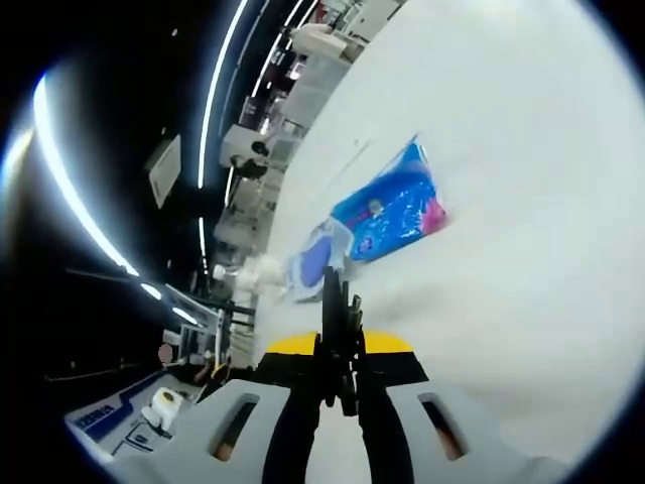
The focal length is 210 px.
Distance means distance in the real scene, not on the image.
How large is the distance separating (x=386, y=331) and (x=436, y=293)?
63mm

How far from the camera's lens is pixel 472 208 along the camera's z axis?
5.38 inches

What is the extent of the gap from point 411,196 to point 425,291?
8.9 cm

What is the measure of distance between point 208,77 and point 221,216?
3.526 meters

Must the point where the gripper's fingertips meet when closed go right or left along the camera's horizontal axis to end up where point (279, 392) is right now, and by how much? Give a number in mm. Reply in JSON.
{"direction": "left", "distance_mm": 29}

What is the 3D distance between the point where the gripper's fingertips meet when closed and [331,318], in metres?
0.023

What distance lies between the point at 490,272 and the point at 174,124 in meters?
4.387

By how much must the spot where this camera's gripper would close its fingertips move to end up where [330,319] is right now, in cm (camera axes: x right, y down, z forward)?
(-1.4, -0.9, -1.6)

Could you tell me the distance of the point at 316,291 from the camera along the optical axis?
1.002 ft

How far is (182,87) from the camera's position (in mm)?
2281

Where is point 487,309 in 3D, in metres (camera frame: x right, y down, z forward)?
(0.098, 0.047, 0.104)

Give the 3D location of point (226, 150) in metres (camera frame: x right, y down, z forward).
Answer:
(-2.559, -2.008, 4.284)

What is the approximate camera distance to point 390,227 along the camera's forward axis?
20.9 cm

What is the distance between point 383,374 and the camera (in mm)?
64

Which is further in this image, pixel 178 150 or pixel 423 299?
pixel 178 150

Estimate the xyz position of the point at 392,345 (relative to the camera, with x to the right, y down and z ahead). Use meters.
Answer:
(0.027, 0.050, 0.086)

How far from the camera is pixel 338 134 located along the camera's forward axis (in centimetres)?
49.4

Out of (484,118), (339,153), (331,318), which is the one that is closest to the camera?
(331,318)

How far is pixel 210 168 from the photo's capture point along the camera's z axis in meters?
4.415

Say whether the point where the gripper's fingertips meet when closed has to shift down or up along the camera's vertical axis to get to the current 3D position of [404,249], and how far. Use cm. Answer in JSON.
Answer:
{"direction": "up", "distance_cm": 4.2}

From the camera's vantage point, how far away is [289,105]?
3.348 ft

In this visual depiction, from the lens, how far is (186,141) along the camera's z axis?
10.571 feet

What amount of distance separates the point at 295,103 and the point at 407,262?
115.3cm

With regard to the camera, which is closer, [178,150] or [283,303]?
[283,303]

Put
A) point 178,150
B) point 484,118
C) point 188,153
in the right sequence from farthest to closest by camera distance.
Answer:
point 188,153, point 178,150, point 484,118

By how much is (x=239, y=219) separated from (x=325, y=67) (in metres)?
5.049

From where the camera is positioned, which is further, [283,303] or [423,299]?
[283,303]
